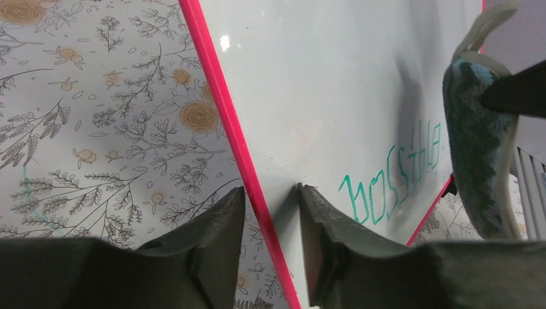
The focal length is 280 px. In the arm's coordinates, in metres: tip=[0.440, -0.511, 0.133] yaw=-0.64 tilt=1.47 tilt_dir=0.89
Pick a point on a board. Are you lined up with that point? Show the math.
Board: at (324, 69)
Where the gripper would land if it went straight down: (270, 192)
Error right in the image ~ 0.013 m
Error up in the image ~ 0.052 m
Image right, in the arm's axes = (cos(yaw), sin(yaw)) = (cos(-0.64), sin(-0.64)) = (0.802, -0.597)
Image up, in the arm's axes = (-sin(yaw), cos(yaw)) = (0.597, 0.802)
Move = error right * image right + error up * image up = 0.013 * (0.802, -0.597) + 0.052 * (0.597, 0.802) = (0.041, 0.034) m
Target = tip + move = (0.440, -0.511) + (0.041, 0.034) = (0.481, -0.477) m
Distance to move = sqrt(0.041**2 + 0.034**2) = 0.053 m
Lined up (within 0.02 m)? 0.053 >= 0.02, so no
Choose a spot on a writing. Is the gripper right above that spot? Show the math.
Writing: at (414, 161)
Where the gripper would land if it went straight down: (270, 192)
Error right in the image ~ 0.145 m
Error up in the image ~ 0.067 m
Image right, in the arm's axes = (cos(yaw), sin(yaw)) = (cos(-0.64), sin(-0.64)) = (0.802, -0.597)
Image up, in the arm's axes = (-sin(yaw), cos(yaw)) = (0.597, 0.802)
Move = error right * image right + error up * image up = 0.145 * (0.802, -0.597) + 0.067 * (0.597, 0.802) = (0.156, -0.033) m
Target = tip + move = (0.440, -0.511) + (0.156, -0.033) = (0.596, -0.544) m
Distance to move = sqrt(0.156**2 + (-0.033)**2) = 0.159 m
Lined up (within 0.02 m)? 0.159 >= 0.02, so no
